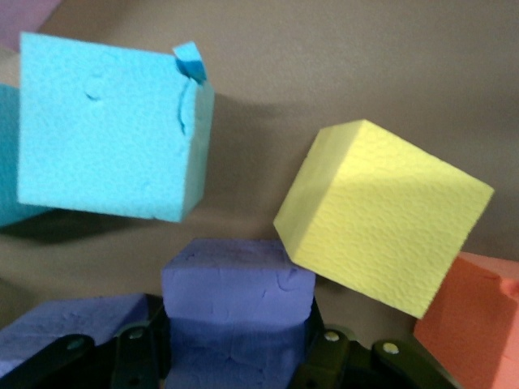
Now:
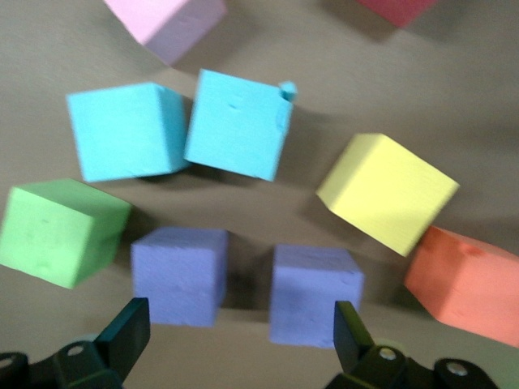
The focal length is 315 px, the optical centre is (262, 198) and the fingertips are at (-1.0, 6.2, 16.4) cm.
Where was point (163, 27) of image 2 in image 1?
out of view
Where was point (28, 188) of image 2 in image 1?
out of view
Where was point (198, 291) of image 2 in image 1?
out of view
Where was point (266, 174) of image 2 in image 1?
[173, 212]
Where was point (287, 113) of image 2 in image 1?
[195, 102]
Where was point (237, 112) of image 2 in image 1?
[100, 106]
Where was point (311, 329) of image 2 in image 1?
out of view
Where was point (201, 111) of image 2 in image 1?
[32, 111]
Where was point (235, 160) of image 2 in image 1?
[111, 193]
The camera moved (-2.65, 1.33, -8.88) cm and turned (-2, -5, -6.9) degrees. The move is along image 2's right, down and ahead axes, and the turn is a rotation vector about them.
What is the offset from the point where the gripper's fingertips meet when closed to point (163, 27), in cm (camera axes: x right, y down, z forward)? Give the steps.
Match in image 1: out of view, so can't triangulate
Estimated depth ≈ 19.9 cm
Right of the camera = (x - centre x) × depth / focal length = (163 - 262) × 19.9 / 315 = -6.3 cm
Down from the camera = (y - centre y) × depth / focal length = (27 - 198) × 19.9 / 315 = -10.8 cm
Offset = (right, down, depth) - fingertips = (-6.3, -10.8, 19.9) - (-1.0, 6.2, 16.4) = (-5.3, -17.0, 3.5) cm
If I closed now, would that point be between the fingertips? no
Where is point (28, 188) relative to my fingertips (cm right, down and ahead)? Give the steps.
Match in image 1: out of view, so can't triangulate
Estimated depth ≈ 22.4 cm
Right of the camera ≈ -16.8 cm
Down from the camera ≈ -0.7 cm
Offset = (right, down, depth) - fingertips = (-16.8, -0.7, 22.4) - (-1.0, 6.2, 16.4) = (-15.8, -6.9, 6.0) cm
If I closed now, would that point be between the fingertips? no
